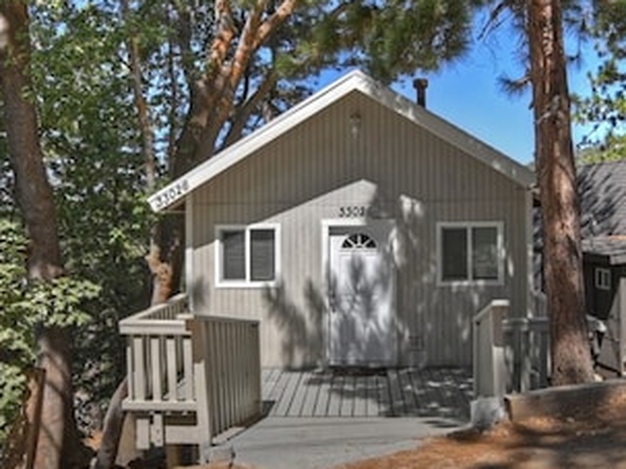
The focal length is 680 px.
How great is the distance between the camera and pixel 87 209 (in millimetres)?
11940

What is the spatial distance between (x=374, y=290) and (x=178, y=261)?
3822mm

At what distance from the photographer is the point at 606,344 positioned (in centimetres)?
1225

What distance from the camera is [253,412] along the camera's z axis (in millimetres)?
7343

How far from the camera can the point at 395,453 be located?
5.51m

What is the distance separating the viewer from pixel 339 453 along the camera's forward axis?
562 centimetres

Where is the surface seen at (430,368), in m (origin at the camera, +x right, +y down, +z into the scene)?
(1.64, 1.86, 9.50)

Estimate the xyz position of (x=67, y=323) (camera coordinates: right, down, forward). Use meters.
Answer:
(-2.51, 0.91, 7.19)

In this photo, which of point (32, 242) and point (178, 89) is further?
point (178, 89)

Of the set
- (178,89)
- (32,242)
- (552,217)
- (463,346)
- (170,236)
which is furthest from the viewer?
(178,89)

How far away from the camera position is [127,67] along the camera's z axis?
1069 cm

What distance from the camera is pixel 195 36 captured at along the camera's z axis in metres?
14.5

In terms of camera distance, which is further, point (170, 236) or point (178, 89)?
point (178, 89)

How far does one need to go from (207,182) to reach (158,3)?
12.1 ft

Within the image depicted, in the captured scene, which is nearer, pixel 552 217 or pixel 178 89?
pixel 552 217

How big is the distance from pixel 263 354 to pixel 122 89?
194 inches

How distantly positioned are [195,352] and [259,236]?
3.90 metres

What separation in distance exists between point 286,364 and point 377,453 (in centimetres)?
441

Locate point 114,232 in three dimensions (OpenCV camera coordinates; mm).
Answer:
(-3318, -42, 11683)

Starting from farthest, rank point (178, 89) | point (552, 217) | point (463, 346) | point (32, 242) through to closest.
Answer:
point (178, 89) → point (463, 346) → point (32, 242) → point (552, 217)

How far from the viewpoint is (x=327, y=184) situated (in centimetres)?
981

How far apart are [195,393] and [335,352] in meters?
3.64

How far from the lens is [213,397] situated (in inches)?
253
